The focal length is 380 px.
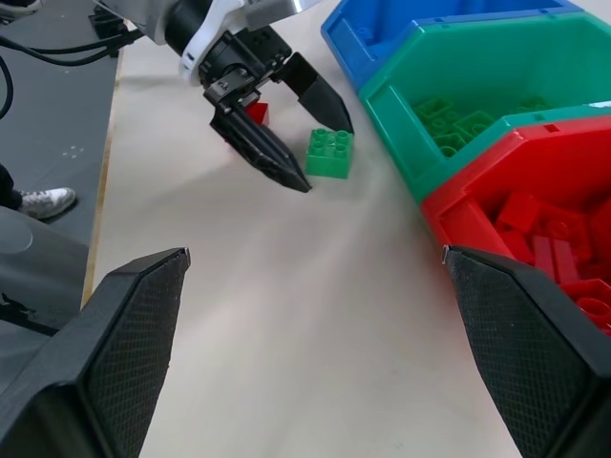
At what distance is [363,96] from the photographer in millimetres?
293

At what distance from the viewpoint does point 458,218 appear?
0.209 metres

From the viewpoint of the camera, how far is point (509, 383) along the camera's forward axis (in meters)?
0.073

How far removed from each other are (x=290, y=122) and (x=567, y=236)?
0.698 feet

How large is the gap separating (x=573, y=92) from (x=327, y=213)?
8.65 inches

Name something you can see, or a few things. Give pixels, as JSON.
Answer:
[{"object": "red block", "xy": [255, 112]}]

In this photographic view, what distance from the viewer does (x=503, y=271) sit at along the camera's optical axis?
0.078 m

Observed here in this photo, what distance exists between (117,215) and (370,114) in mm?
196

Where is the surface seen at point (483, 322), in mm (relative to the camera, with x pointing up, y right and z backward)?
(-21, 41, -84)

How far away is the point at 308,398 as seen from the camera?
193mm

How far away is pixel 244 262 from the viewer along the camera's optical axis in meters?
0.247

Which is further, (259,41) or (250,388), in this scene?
(259,41)

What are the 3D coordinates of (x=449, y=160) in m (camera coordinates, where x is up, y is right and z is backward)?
(0.039, 0.089, -0.224)

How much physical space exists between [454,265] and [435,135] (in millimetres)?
208

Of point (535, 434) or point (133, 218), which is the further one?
point (133, 218)

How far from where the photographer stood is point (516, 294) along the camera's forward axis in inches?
2.82

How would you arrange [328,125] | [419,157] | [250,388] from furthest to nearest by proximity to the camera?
1. [328,125]
2. [419,157]
3. [250,388]

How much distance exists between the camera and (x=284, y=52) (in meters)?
0.271
